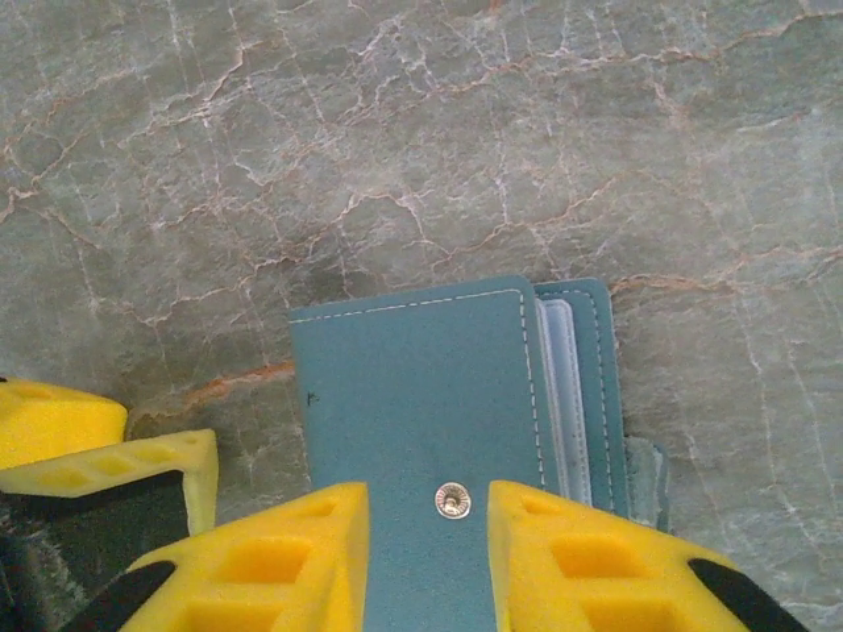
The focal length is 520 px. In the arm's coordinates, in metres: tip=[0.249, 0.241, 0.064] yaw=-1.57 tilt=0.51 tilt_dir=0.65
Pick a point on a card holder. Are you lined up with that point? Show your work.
Card holder: at (422, 382)
Where the gripper would land: (471, 452)
Offset right in the picture ≈ -0.012 m
Offset up in the picture ≈ 0.016 m
Picture right, in the arm's axes = (cos(yaw), sin(yaw)) = (cos(-1.57), sin(-1.57)) = (0.001, -1.000)
Picture up, in the arm's axes = (-sin(yaw), cos(yaw)) = (1.000, 0.001)
Move = offset right × picture right + offset up × picture up = -0.012 × (0.001, -1.000) + 0.016 × (1.000, 0.001) = (0.016, 0.012) m
Target = tip + move = (0.249, 0.241) + (0.016, 0.012) = (0.265, 0.253) m
Length of the move = √(0.016² + 0.012²) = 0.02000 m
Lined up (within 0.02 m)? 0.02000 ≥ 0.02, so no
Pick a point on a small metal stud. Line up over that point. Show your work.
Small metal stud: at (452, 500)
Where the gripper would land: (471, 452)
Offset right in the picture ≈ -0.004 m
Offset up in the picture ≈ -0.013 m
Picture right, in the arm's axes = (cos(yaw), sin(yaw)) = (cos(-1.57), sin(-1.57)) = (0.001, -1.000)
Picture up, in the arm's axes = (-sin(yaw), cos(yaw)) = (1.000, 0.001)
Move = offset right × picture right + offset up × picture up = -0.004 × (0.001, -1.000) + (-0.013) × (1.000, 0.001) = (-0.013, 0.004) m
Target = tip + move = (0.249, 0.241) + (-0.013, 0.004) = (0.236, 0.245) m
Length of the move = √((-0.013)² + 0.004²) = 0.014 m
Lined up before moving (within 0.02 m)? 0.014 < 0.02, so yes
